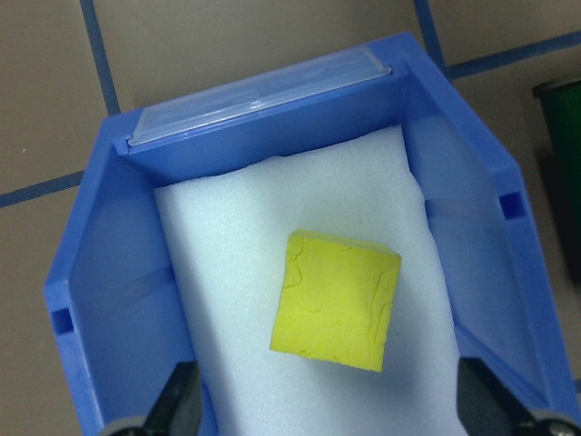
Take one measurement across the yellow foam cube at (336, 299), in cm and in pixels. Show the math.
Physical size ≈ 5.5 cm
Endpoints: (282, 290), (390, 309)
Size in pixels = √((390 - 282)² + (309 - 290)²) = 110 px
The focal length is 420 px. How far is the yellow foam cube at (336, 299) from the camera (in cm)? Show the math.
Distance = focal length · physical size / size in pixels = 420 · 5.5 / 110 = 21.0 cm
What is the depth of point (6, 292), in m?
0.321
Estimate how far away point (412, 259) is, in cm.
27.1
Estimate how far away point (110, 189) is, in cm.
23.0
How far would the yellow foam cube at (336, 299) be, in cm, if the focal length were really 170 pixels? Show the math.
Distance = focal length · physical size / size in pixels = 170 · 5.5 / 110 = 8.5 cm
